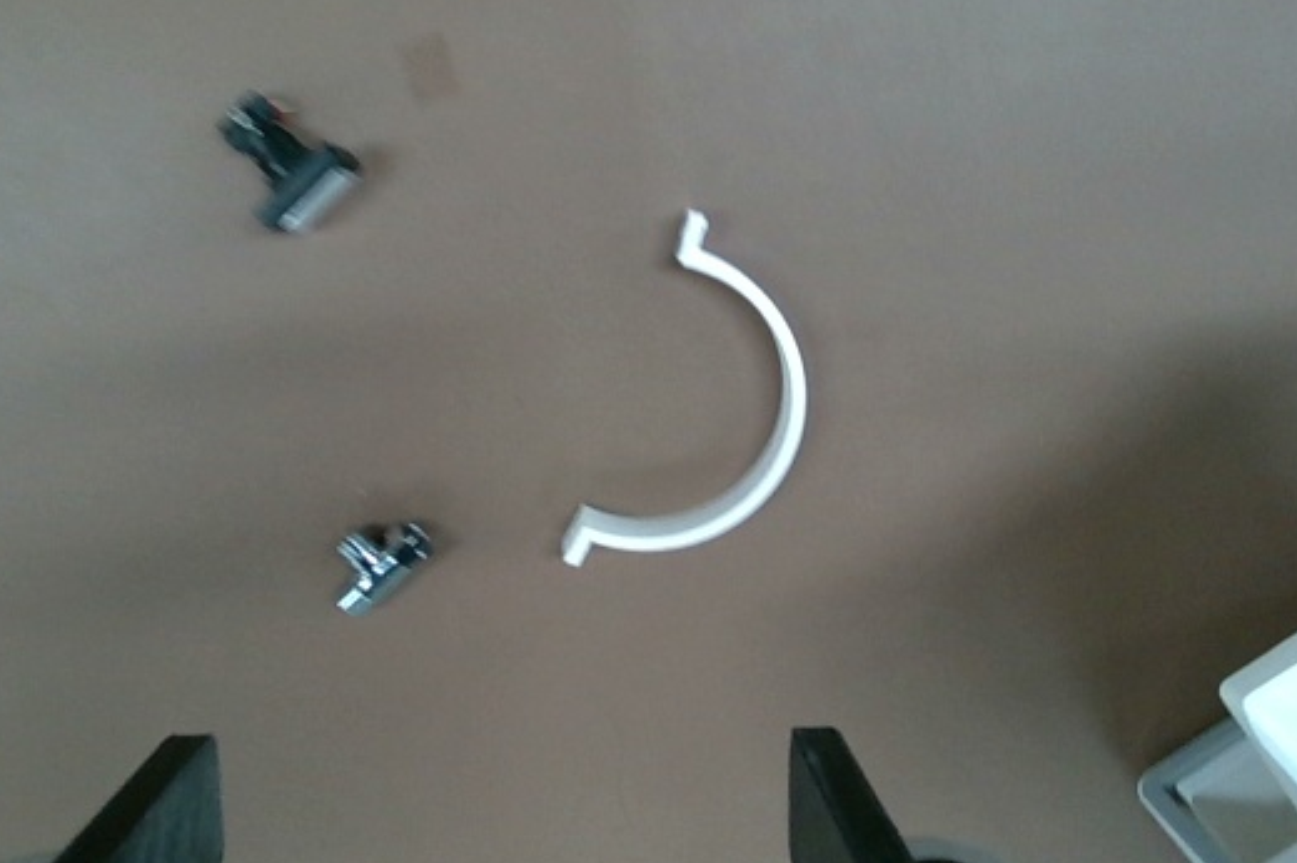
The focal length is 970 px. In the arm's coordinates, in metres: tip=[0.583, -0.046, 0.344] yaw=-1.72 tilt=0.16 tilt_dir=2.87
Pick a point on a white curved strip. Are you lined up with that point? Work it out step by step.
White curved strip: at (594, 527)
Spot straight below the gripper: (563, 345)
Gap right in the image ≈ 0.014 m
Gap up in the image ≈ -0.096 m
Image right, in the arm's axes = (cos(yaw), sin(yaw)) = (cos(-1.72), sin(-1.72)) = (-0.149, -0.989)
Image up, in the arm's axes = (-sin(yaw), cos(yaw)) = (0.989, -0.149)
Move = gap right × image right + gap up × image up = 0.014 × (-0.149, -0.989) + (-0.096) × (0.989, -0.149) = (-0.097, 0.000) m
New position = tip + move = (0.583, -0.046) + (-0.097, 0.000) = (0.486, -0.046) m
Distance to move = √((-0.097)² + 0.000²) = 0.097 m
Lined up (within 0.02 m)? 0.097 ≥ 0.02, so no
